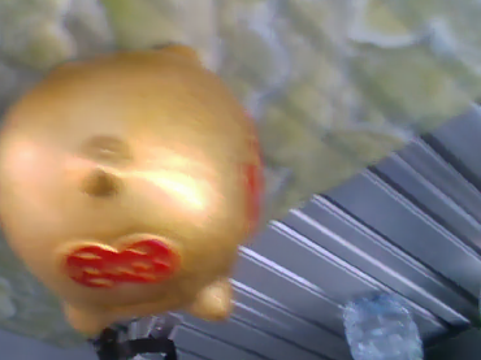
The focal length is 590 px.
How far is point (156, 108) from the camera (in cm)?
24.7
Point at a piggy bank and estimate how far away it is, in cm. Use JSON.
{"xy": [124, 176], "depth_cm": 24.0}
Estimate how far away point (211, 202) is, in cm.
26.0
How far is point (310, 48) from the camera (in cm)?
31.9
